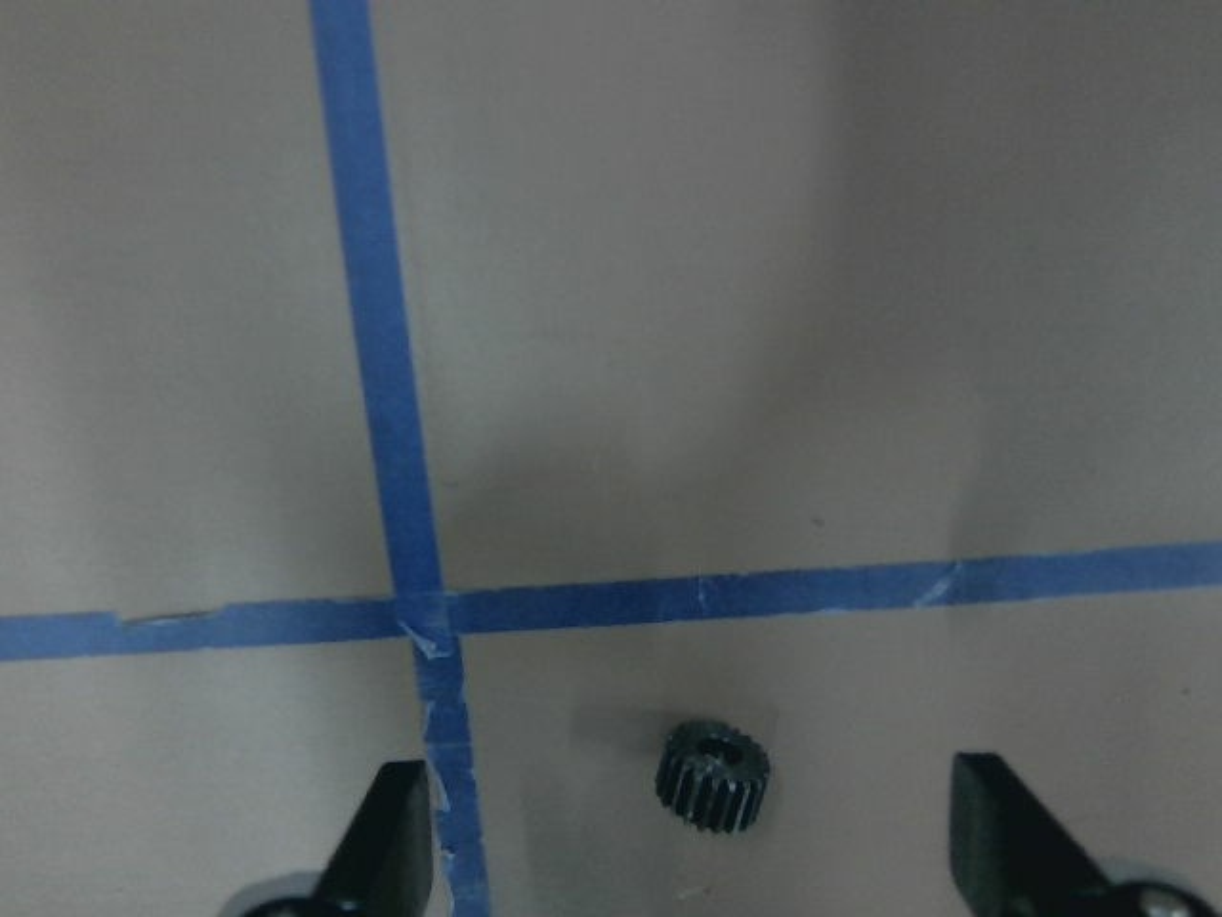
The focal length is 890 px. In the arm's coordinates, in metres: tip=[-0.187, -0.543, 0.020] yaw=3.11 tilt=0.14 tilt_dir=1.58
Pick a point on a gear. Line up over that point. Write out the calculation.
Gear: at (715, 768)
Where the gripper would land: (674, 700)
Gap right in the image ≈ 0.007 m
Gap up in the image ≈ -0.009 m
Image right, in the arm's axes = (cos(yaw), sin(yaw)) = (cos(3.11), sin(3.11)) = (-1.000, 0.032)
Image up, in the arm's axes = (-sin(yaw), cos(yaw)) = (-0.032, -1.000)
Move = gap right × image right + gap up × image up = 0.007 × (-1.000, 0.032) + (-0.009) × (-0.032, -1.000) = (-0.007, 0.009) m
Target = tip + move = (-0.187, -0.543) + (-0.007, 0.009) = (-0.194, -0.534) m
Distance to move = √((-0.007)² + 0.009²) = 0.011 m
Lined up before the move (within 0.02 m)? 0.011 < 0.02, so yes
